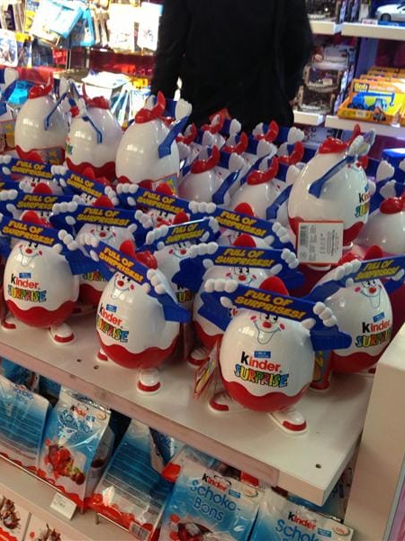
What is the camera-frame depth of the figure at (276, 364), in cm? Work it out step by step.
Edge pixels: (208, 280), (340, 349)
True size parallel to the image plane ≈ 19.9 cm
Apparent size = √((340 - 208)² + (349 - 280)²) = 149 px
Focal length ≈ 690 px
Depth = focal length × true size / apparent size = 690 × 19.9 / 149 = 92.2 cm
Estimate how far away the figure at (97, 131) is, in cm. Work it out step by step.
Edge pixels: (97, 96), (97, 178)
True size parallel to the image plane ≈ 16.9 cm
Apparent size = 178 - 96 = 82 px
Depth = focal length × true size / apparent size = 690 × 16.9 / 82 = 142.2 cm
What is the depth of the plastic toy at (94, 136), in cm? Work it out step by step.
Edge pixels: (97, 96), (98, 178)
True size parallel to the image plane ≈ 17.0 cm
Apparent size = √((98 - 97)² + (178 - 96)²) = 82 px
Depth = focal length × true size / apparent size = 690 × 17.0 / 82 = 143.0 cm
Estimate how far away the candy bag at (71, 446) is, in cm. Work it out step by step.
Edge pixels: (97, 403), (56, 488)
True size parallel to the image plane ≈ 17.4 cm
Apparent size = √((97 - 56)² + (488 - 403)²) = 94 px
Depth = focal length × true size / apparent size = 690 × 17.4 / 94 = 127.7 cm
